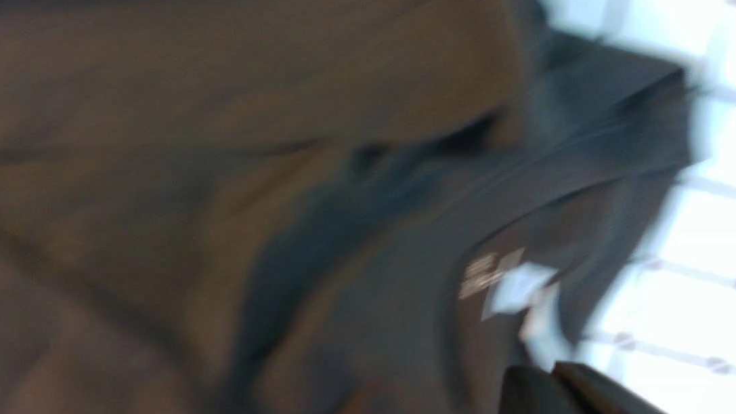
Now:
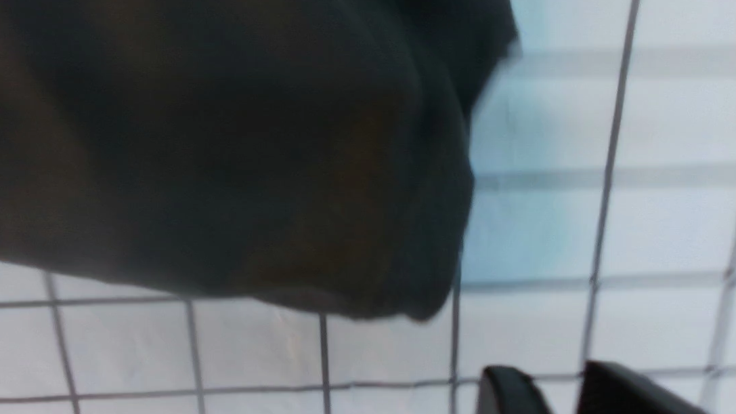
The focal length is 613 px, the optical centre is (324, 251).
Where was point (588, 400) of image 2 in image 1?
on the gripper
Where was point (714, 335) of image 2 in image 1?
out of view
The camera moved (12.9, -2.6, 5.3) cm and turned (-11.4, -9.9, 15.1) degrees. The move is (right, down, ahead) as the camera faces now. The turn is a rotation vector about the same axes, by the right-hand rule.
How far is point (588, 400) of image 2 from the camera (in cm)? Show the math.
Match in image 1: it moves with the camera, so can't triangulate
Depth ≈ 10.0 cm
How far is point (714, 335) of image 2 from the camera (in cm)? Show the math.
Match in image 1: out of view, so can't triangulate
Depth ≈ 21.6 cm
